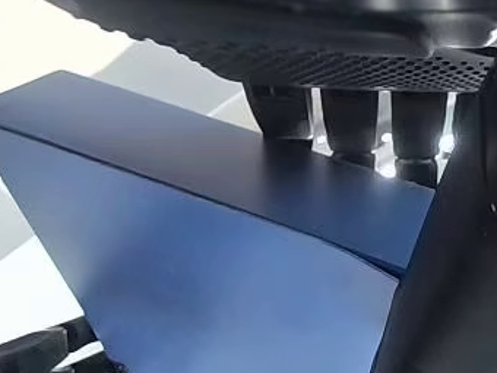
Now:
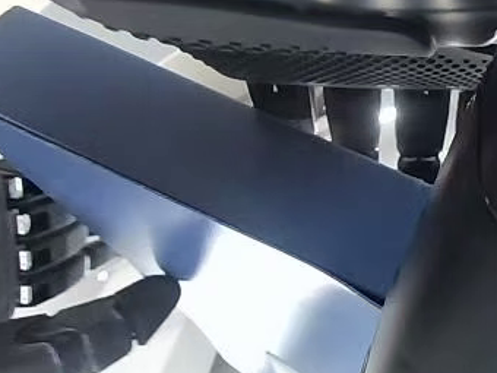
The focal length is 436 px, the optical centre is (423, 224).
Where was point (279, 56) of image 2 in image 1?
on the gripper
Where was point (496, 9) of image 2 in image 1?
on the gripper
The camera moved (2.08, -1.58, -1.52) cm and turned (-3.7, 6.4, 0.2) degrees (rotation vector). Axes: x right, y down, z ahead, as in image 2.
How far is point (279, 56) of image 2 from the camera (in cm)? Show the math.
Same point in image 1: it moves with the camera, so can't triangulate
Depth ≈ 7.9 cm
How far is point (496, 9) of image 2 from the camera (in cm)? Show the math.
Same point in image 1: it moves with the camera, so can't triangulate
Depth ≈ 5.0 cm
